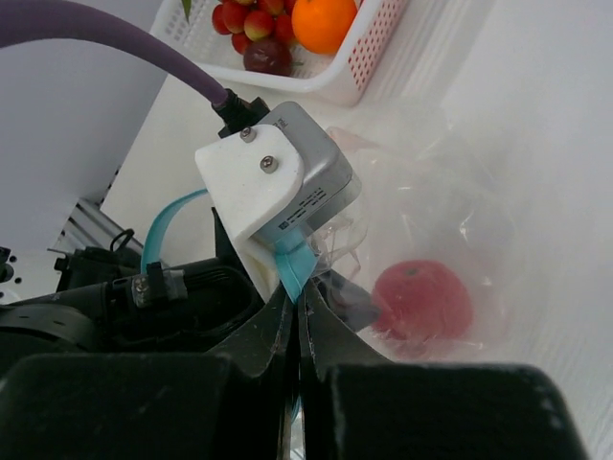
- Is point (112, 27) in front of point (580, 208), as seen from the camera?
= Yes.
- How far is point (496, 174) away from point (85, 121)? Give it in centimeters. Digits only.
= 67.7
- Roughly how much farther back than point (496, 174) is point (211, 201)? Give it in centimeters. Digits only.
= 19.2
- Which one is more distant from the lens: point (85, 121) or point (444, 172)?
= point (85, 121)
- does point (391, 295) sit further than 20 cm away from the lens
= Yes.
